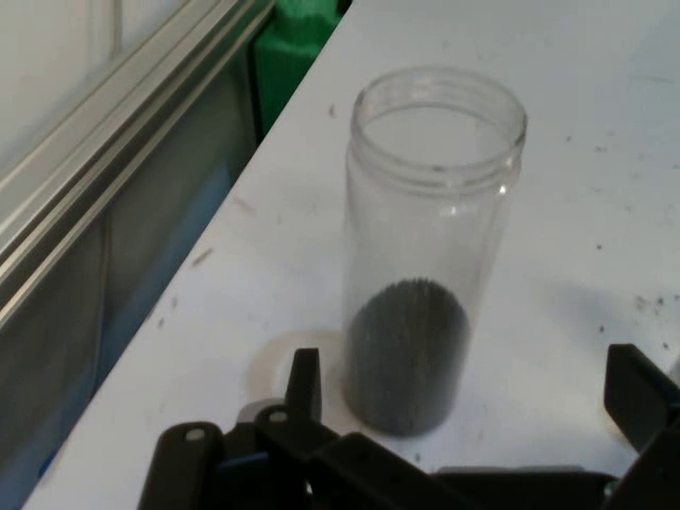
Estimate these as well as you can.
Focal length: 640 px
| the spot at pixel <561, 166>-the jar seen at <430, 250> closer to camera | the jar seen at <430, 250> |
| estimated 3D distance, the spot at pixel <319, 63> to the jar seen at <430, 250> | 39.8 centimetres |
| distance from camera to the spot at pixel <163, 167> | 76.7 centimetres |
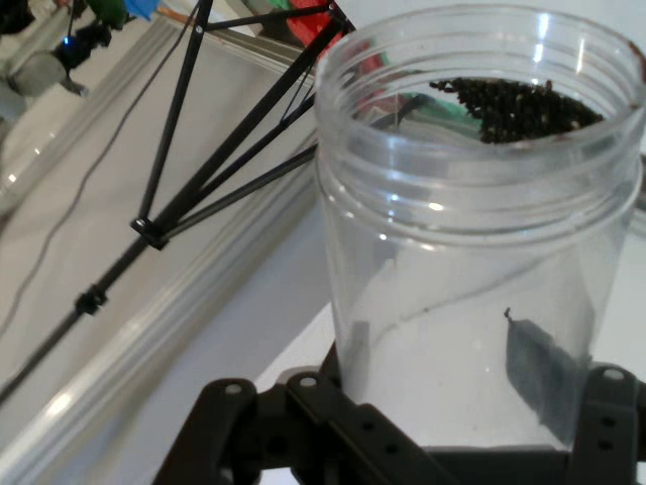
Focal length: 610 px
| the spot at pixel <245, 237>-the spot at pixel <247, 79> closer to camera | the spot at pixel <245, 237> |
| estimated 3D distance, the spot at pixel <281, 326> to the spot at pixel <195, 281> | 23.6 centimetres |
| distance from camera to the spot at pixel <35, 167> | 293.0 centimetres |
